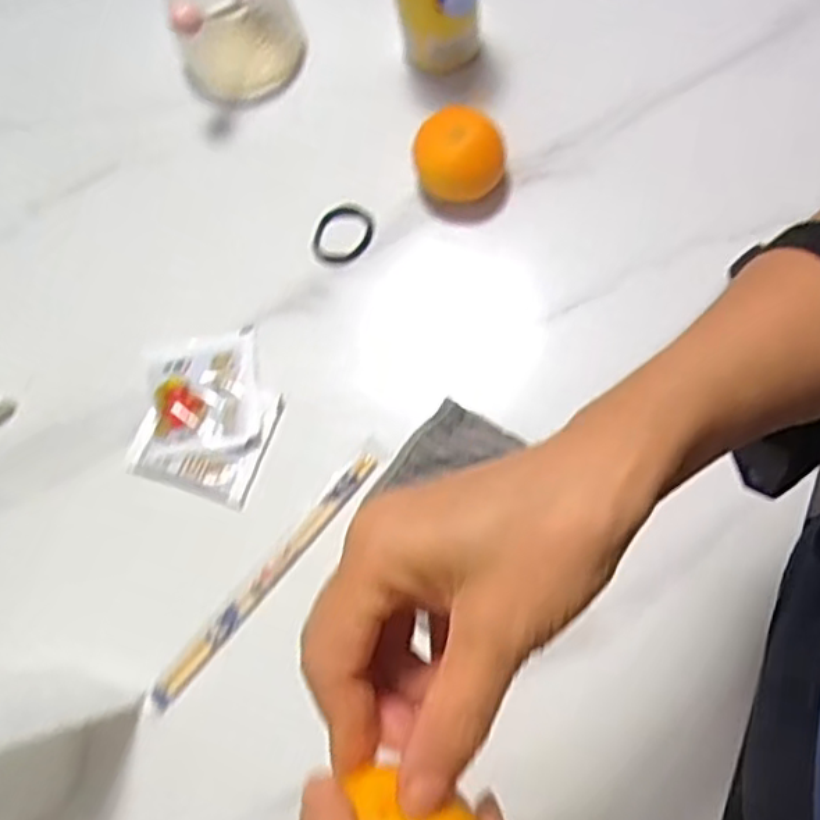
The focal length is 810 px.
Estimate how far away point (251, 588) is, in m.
0.528
